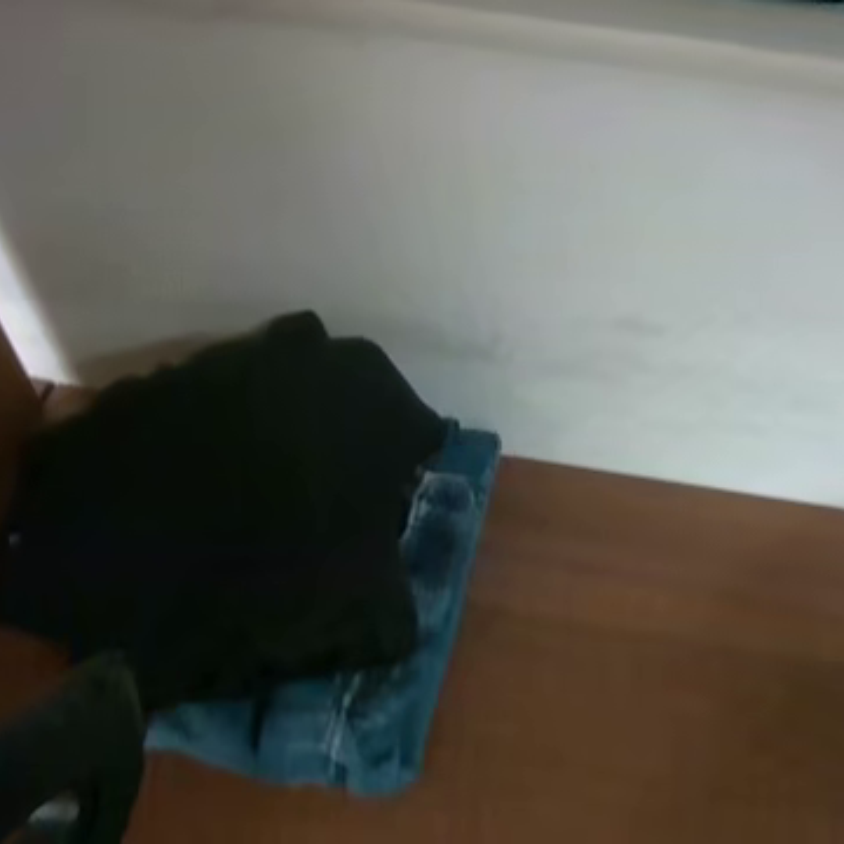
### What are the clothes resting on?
A brown wooden surface

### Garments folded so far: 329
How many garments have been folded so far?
So far, 329 garments have been folded.

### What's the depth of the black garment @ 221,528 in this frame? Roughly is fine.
Somewhere near 0.46 meters.

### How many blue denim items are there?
There is one blue denim item.

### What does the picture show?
A black garment lies on top of folded blue denim on a brown wooden surface beside a pale wall.

